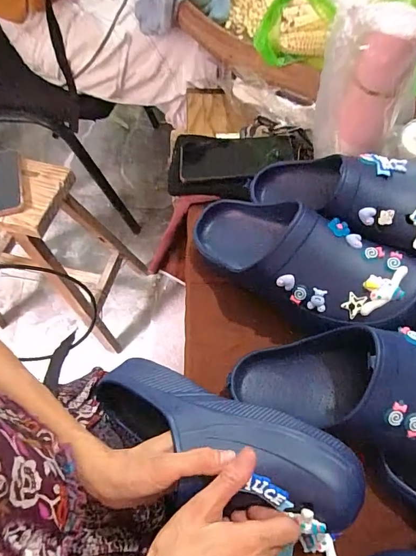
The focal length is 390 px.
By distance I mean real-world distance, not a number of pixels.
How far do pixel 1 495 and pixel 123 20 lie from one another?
965 mm

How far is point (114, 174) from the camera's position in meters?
1.647

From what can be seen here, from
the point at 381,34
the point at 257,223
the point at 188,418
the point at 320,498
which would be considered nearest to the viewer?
the point at 320,498

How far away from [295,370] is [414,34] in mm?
366

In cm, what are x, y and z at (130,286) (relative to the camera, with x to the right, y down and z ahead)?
(-24.8, 3.7, 134.1)

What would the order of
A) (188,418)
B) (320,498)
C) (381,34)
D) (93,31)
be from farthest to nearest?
(93,31) > (381,34) > (188,418) > (320,498)

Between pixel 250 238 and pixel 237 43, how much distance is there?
0.339 metres

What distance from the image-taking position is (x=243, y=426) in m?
0.332

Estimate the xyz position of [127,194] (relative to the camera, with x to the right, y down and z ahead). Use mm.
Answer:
(-297, -307, 1599)

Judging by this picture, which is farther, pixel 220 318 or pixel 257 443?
pixel 220 318

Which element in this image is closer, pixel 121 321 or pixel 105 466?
pixel 105 466

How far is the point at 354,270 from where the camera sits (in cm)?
40.7

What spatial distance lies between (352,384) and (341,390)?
1.4cm

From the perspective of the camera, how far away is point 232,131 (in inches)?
27.20

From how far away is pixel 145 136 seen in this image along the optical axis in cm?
181.8

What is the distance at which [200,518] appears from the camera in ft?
0.891

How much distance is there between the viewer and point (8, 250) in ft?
4.070

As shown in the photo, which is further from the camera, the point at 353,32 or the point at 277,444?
the point at 353,32

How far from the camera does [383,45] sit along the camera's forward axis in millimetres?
397

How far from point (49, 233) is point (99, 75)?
636 mm

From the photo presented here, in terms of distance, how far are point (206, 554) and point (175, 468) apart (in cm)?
6.5

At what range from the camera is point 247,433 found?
0.325 metres

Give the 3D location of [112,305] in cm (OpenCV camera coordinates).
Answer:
(-30.4, 10.1, 132.0)
